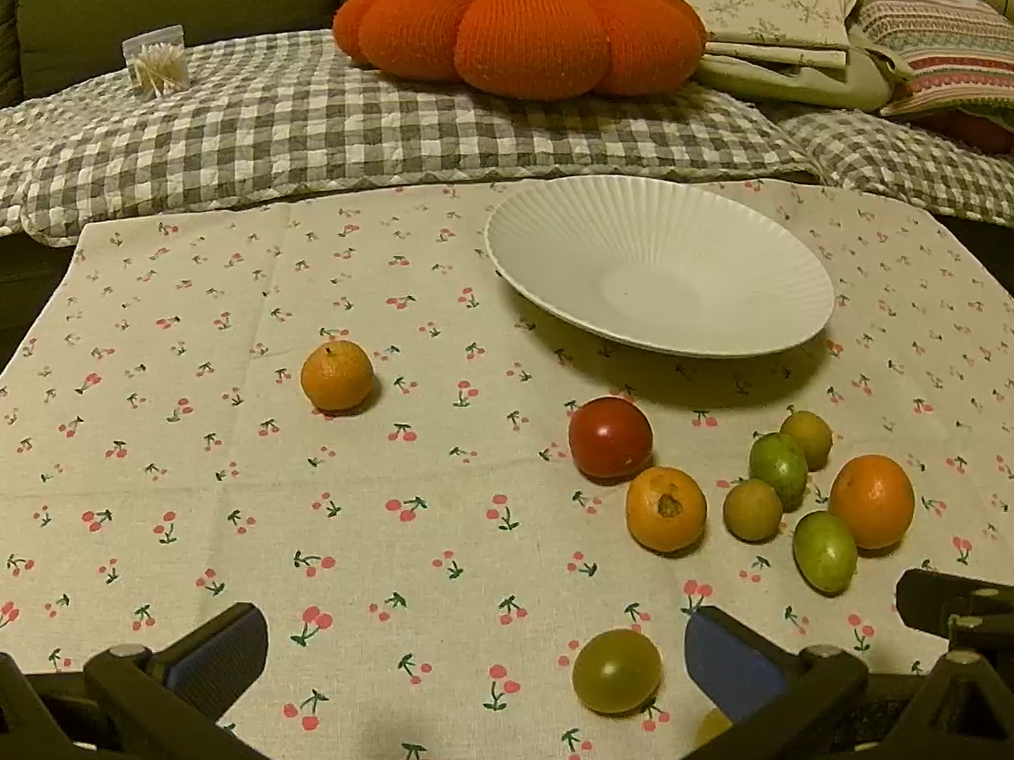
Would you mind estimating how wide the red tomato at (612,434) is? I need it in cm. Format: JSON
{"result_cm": 3.7}

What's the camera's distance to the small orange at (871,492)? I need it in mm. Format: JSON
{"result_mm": 241}

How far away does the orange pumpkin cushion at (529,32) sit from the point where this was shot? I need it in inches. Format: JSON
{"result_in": 17.0}

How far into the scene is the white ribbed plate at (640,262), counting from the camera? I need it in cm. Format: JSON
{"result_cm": 40.3}

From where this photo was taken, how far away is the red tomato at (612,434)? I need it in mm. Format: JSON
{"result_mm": 270}

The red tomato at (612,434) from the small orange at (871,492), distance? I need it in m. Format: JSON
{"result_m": 0.119}

